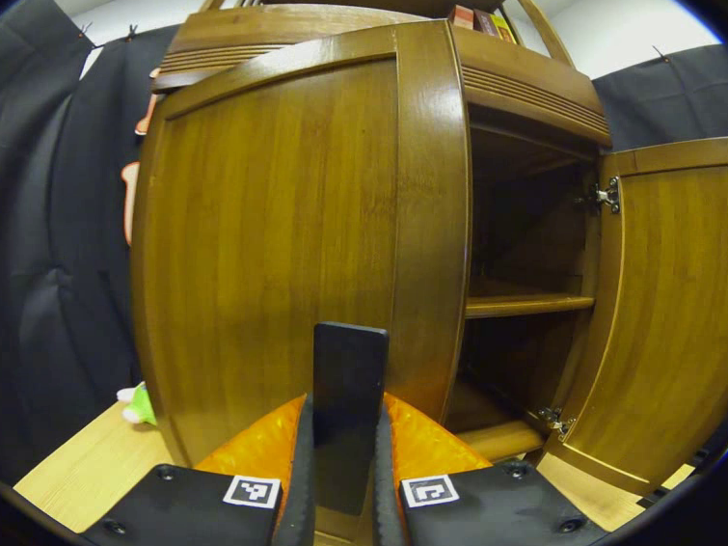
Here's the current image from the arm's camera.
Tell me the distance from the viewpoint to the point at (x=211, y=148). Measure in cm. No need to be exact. 19
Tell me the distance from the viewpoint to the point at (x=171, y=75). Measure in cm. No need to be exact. 20
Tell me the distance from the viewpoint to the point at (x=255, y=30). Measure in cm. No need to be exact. 21
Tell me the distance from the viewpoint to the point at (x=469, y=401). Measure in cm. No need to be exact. 57
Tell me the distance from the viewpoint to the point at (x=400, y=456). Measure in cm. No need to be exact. 9
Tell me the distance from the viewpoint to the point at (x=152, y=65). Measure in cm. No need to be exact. 60
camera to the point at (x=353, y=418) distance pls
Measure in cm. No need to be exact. 12
